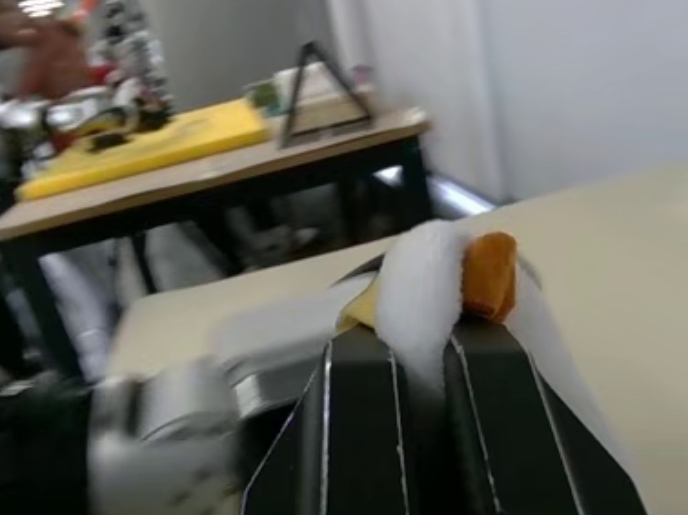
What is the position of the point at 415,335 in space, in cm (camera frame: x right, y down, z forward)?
(0.8, 0.9, 7.9)

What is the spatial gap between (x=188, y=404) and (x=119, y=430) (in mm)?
26

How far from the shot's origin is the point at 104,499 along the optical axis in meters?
0.24

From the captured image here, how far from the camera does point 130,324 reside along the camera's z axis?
26.61 inches

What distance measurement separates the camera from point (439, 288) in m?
0.08

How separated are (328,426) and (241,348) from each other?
0.11 metres

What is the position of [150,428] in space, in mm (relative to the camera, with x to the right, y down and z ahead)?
(-68, 60, 245)

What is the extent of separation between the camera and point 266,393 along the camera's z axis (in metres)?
0.17

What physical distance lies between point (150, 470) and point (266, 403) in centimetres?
9.8

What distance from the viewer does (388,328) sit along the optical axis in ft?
0.27

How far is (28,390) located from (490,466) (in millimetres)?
236

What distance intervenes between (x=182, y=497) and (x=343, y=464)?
20.3 centimetres

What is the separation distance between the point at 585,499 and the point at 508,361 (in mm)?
17

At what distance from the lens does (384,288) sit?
0.09m

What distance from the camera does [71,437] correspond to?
244 mm

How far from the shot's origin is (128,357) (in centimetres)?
60.2

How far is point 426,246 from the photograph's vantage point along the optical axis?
0.09 metres

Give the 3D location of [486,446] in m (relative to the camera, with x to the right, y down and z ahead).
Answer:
(0.013, 0.017, 0.063)
